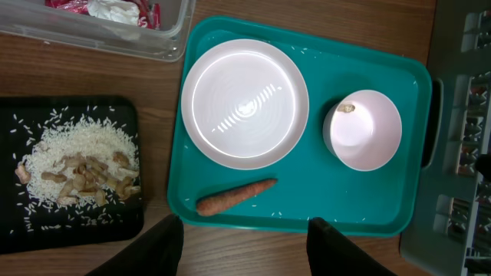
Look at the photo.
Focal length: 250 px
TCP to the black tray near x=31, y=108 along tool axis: 23.4 cm
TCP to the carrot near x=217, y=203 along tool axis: 20.9 cm
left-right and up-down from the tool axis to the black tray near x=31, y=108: left 27.9 cm, down 3.4 cm
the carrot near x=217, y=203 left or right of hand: left
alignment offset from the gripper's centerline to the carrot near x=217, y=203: left 4.1 cm, down 16.9 cm
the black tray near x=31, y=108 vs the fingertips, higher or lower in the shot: higher
